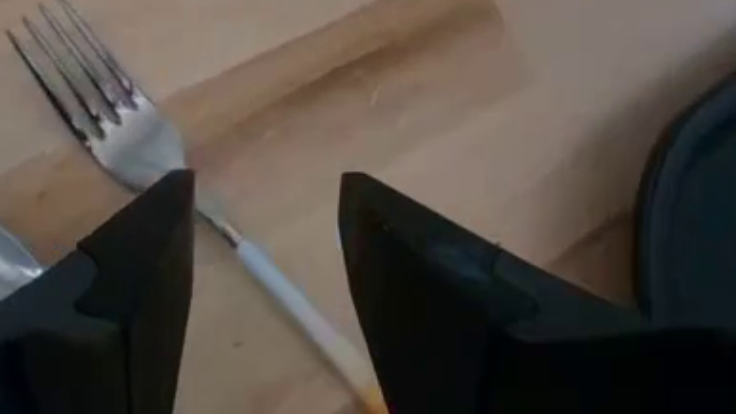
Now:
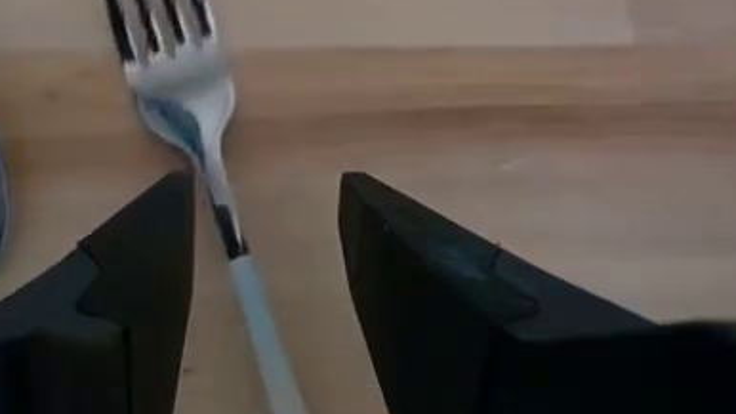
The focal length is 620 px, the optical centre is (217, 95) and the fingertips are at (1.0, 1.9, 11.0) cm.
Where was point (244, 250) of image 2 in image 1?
[240, 239]
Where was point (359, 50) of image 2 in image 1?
[245, 63]
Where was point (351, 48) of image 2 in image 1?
[240, 63]
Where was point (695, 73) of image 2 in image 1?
out of view
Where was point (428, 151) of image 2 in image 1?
[321, 112]
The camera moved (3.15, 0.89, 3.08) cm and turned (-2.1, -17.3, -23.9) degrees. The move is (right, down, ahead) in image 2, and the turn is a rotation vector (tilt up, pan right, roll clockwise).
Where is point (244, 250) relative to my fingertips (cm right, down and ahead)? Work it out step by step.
Match in image 1: (240, 239)
Lens distortion: small
Corrected for the turn = (240, 239) rotated by (2.1, 17.3, 23.9) degrees = (369, 258)
Shift in x = 369 − 244 = 125 px
Pixels from centre = 369 − 217 = 152 px
Depth = (focal length × move right − pixels from centre × move ahead) ÷ shift = (620 × 3.15 − 152 × 3.08) ÷ 125 = (1953 − 468.16) ÷ 125 = 1484.84 ÷ 125 = 11.9 cm
Right of the camera = (x − centre x) × depth ÷ focal length = (244 − 217) × 11.9 ÷ 620 = 0.5 cm
Down from the camera = (y − centre y) × depth ÷ focal length = (250 − 95) × 11.9 ÷ 620 = 3.0 cm
Offset = (right, down, depth) − fingertips = (0.5, 3.0, 11.9) − (1.0, 1.9, 11.0) = (-0.5, 1.1, 0.9) cm
If I closed now, would that point be between the fingertips? maybe
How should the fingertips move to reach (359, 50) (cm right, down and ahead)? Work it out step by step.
Match in image 1: (245, 63)
Lens distortion: small
Corrected for the turn = (245, 63) rotated by (2.1, 17.3, 23.9) degrees = (452, 93)
Shift in x = 452 − 359 = 93 px
Pixels from centre = 452 − 217 = 235 px
Depth = (focal length × move right − pixels from centre × move ahead) ÷ shift = (620 × 3.15 − 235 × 3.08) ÷ 93 = (1953 − 723.8) ÷ 93 = 1229.2 ÷ 93 = 13.2 cm
Right of the camera = (x − centre x) × depth ÷ focal length = (359 − 217) × 13.2 ÷ 620 = 3.0 cm
Down from the camera = (y − centre y) × depth ÷ focal length = (50 − 95) × 13.2 ÷ 620 = -1.0 cm
Offset = (right, down, depth) − fingertips = (3.0, -1.0, 13.2) − (1.0, 1.9, 11.0) = (2.0, -2.9, 2.2) cm
If I closed now, would that point be between the fingertips? no
